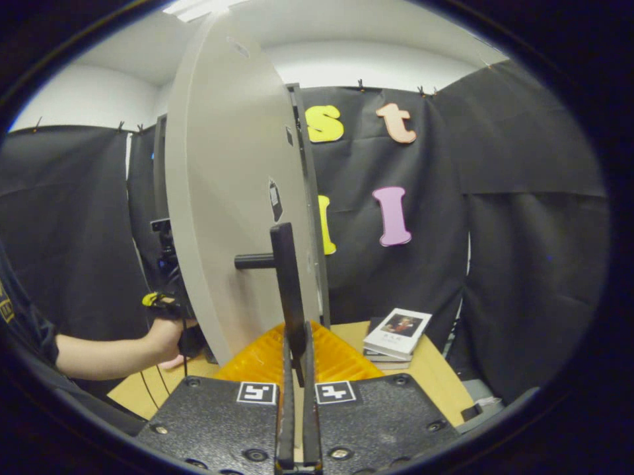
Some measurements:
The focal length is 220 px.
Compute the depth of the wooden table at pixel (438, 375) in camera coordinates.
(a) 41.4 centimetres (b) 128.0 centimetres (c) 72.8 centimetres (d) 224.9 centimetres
(a) 41.4 centimetres

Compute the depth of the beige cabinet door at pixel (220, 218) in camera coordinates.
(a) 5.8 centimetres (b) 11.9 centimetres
(b) 11.9 centimetres

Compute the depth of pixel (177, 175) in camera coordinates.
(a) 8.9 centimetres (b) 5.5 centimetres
(a) 8.9 centimetres

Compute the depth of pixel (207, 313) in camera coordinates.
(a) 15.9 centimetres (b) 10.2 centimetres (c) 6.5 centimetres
(b) 10.2 centimetres

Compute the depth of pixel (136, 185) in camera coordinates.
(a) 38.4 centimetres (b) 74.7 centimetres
(b) 74.7 centimetres

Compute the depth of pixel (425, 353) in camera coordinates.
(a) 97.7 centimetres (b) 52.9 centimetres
(b) 52.9 centimetres

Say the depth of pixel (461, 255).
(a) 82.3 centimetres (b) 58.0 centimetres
(a) 82.3 centimetres

